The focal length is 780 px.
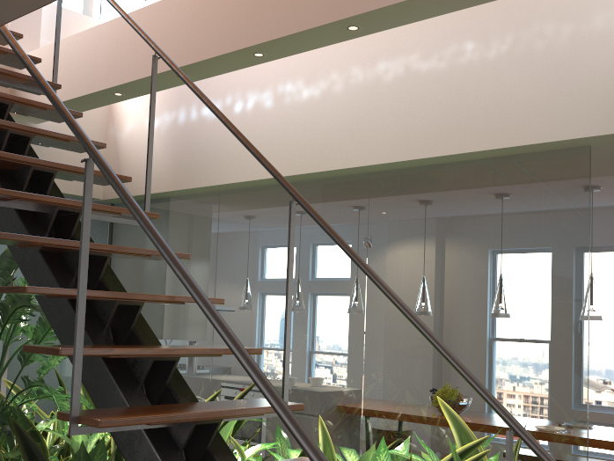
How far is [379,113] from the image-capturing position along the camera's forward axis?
13.3 feet

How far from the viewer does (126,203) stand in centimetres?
188

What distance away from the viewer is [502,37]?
12.0ft

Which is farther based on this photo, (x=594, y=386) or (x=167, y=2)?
(x=594, y=386)

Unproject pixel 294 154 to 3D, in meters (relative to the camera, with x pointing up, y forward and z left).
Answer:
(0.43, 4.44, 0.07)

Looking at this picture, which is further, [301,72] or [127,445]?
[301,72]

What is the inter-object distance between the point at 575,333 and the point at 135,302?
1.95 metres

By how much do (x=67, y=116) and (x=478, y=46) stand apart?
224cm

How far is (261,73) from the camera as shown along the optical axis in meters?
4.68

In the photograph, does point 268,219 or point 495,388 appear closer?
point 495,388

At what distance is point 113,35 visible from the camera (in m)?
4.40

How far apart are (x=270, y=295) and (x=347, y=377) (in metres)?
0.75

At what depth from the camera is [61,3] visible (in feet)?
12.4

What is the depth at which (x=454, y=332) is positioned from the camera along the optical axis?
380 centimetres

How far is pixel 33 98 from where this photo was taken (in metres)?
4.93

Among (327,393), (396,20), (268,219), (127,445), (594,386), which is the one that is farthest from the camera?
(594,386)

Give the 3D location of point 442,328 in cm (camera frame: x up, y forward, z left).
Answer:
(-48, 384, -67)

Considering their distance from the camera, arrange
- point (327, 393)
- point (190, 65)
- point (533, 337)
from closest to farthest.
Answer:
point (533, 337) < point (190, 65) < point (327, 393)

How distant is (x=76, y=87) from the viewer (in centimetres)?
461

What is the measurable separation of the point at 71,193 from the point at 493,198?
10.1ft

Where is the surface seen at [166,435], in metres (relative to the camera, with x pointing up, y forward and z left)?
(-0.59, 2.21, 0.40)

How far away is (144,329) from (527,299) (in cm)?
183

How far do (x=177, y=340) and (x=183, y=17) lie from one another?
2.17 metres
